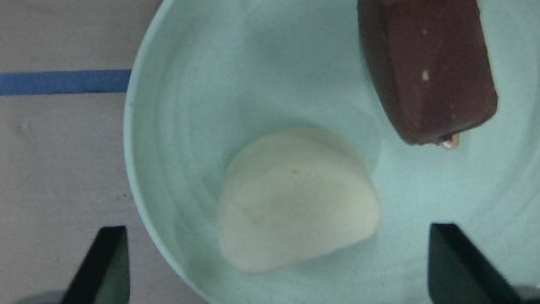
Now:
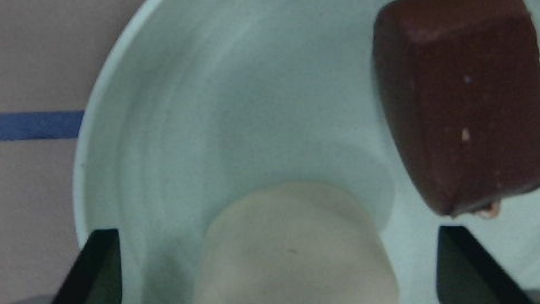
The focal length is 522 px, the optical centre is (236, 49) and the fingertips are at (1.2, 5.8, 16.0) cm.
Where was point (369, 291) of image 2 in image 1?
[356, 206]
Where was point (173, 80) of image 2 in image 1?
[200, 44]
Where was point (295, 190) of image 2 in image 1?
[297, 132]
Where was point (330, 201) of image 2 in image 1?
[325, 140]
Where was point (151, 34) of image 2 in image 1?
[185, 3]
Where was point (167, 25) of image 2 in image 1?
out of view
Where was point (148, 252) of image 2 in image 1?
[179, 186]
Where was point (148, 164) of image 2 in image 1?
[180, 113]
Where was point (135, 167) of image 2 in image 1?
[169, 116]
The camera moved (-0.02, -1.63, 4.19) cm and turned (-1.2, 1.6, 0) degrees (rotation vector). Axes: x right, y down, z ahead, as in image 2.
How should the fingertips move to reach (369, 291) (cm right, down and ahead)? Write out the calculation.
Match in image 1: (356, 206)
Lens distortion: small
Corrected for the turn = (356, 206) rotated by (1.2, -1.6, 0) degrees = (340, 193)
Disparity in y = 193 - 291 = -98 px
Pixels from centre = 193 - 49 = 144 px
Depth = (focal length · move down - pixels from centre · move ahead) / disparity = (522 · (-1.63) - 144 · 4.19) / (-98) = (-850.86 - 603.36) / (-98) = -1454.22 / (-98) = 14.8 cm
Right of the camera = (x - centre x) · depth / focal length = (369 - 236) · 14.8 / 522 = 3.8 cm
Down from the camera = (y - centre y) · depth / focal length = (291 - 49) · 14.8 / 522 = 6.9 cm
From the fingertips = (right, down, depth) - fingertips = (3.8, 6.9, 14.8) - (1.2, 5.8, 16.0) = (2.6, 1.1, -1.2) cm
Between the fingers? maybe
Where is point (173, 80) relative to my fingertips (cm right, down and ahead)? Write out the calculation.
Match in image 1: (200, 44)
Lens distortion: small
Corrected for the turn = (200, 44) rotated by (1.2, -1.6, 0) degrees = (185, 33)
Disparity in y = 33 - 80 = -47 px
Pixels from centre = 33 - 49 = -16 px
Depth = (focal length · move down - pixels from centre · move ahead) / disparity = (522 · (-1.63) - (-16) · 4.19) / (-47) = (-850.86 - (-67.04)) / (-47) = -783.82 / (-47) = 16.7 cm
Right of the camera = (x - centre x) · depth / focal length = (173 - 236) · 16.7 / 522 = -2.0 cm
Down from the camera = (y - centre y) · depth / focal length = (80 - 49) · 16.7 / 522 = 1.0 cm
From the fingertips = (right, down, depth) - fingertips = (-2.0, 1.0, 16.7) - (1.2, 5.8, 16.0) = (-3.2, -4.8, 0.7) cm
Between the fingers? no
